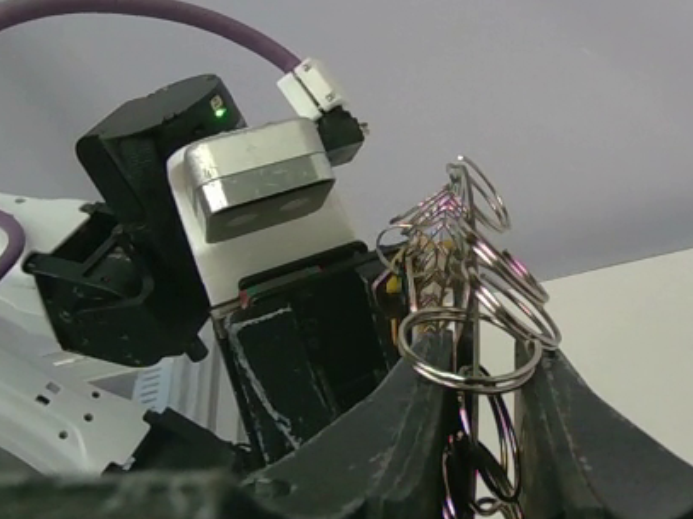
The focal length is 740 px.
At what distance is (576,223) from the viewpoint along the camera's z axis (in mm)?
839

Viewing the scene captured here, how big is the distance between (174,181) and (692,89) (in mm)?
662

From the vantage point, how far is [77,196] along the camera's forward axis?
2.629 ft

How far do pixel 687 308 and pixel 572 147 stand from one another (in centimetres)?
21.6

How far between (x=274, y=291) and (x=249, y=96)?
509 mm

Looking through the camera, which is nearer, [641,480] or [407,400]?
[641,480]

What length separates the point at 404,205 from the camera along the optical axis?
0.816 m

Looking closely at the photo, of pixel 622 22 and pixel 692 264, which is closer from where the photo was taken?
pixel 622 22

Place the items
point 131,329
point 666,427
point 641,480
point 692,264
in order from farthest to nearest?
point 692,264 → point 666,427 → point 131,329 → point 641,480

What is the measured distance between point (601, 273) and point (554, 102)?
200 mm

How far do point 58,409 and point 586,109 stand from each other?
562mm

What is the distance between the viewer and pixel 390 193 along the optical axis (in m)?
0.805

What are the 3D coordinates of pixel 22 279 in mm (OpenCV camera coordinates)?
(-161, 11, 414)

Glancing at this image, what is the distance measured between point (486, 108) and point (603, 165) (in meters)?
0.160

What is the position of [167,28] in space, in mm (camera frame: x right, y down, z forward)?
(-155, -208, 703)

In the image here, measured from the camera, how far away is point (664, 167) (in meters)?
0.801

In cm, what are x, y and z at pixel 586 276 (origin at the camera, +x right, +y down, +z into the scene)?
(27.2, 1.9, 80.1)

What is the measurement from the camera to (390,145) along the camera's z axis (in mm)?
774

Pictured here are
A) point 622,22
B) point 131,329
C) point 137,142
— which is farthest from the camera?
point 622,22

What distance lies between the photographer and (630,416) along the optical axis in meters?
0.633

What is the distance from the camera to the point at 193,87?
337 mm

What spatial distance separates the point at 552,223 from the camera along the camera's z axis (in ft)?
2.746
